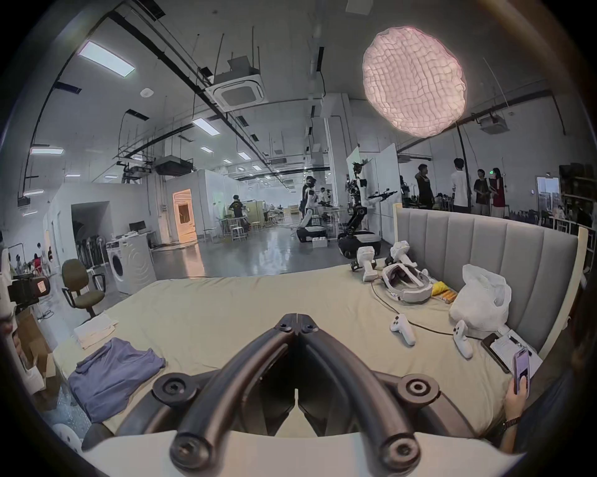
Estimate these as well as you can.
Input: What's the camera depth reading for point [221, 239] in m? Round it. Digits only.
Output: 6.1
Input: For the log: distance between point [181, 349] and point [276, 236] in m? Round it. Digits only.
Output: 5.1
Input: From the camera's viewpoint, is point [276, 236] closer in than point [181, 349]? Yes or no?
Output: no
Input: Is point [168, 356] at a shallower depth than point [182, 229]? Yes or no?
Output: yes
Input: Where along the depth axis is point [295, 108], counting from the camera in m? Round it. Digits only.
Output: 6.0
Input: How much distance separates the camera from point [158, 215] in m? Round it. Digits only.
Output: 5.9
